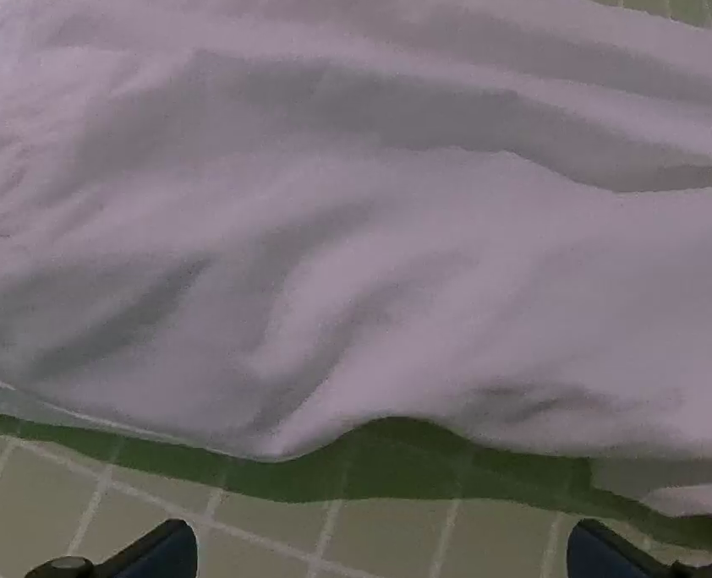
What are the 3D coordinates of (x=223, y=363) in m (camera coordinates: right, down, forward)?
(-0.037, 0.020, 0.172)

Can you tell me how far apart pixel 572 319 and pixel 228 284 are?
0.10 metres

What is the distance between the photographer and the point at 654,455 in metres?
0.17

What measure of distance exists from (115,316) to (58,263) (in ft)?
0.07

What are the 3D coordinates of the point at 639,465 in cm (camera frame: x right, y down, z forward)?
(9.2, 5.6, 18.7)

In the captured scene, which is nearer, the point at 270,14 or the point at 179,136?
the point at 179,136

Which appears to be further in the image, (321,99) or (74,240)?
(321,99)

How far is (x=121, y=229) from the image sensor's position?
0.549ft

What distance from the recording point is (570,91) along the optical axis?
0.26 meters

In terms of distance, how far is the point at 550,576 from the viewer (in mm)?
191

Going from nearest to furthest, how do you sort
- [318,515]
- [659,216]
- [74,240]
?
[74,240]
[318,515]
[659,216]

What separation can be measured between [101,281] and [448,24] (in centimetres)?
19.0

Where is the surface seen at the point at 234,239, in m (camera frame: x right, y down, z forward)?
(-0.034, -0.014, 0.176)

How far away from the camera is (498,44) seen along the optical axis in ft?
0.88

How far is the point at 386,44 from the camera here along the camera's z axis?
260 mm

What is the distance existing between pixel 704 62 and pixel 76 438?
355mm

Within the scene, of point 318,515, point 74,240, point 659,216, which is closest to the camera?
point 74,240

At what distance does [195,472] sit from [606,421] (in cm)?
13.0

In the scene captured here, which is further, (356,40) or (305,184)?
(356,40)

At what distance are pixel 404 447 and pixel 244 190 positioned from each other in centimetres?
9.9

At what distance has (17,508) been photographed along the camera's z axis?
182 mm

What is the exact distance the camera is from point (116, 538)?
0.18 meters

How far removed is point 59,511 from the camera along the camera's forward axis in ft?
0.60
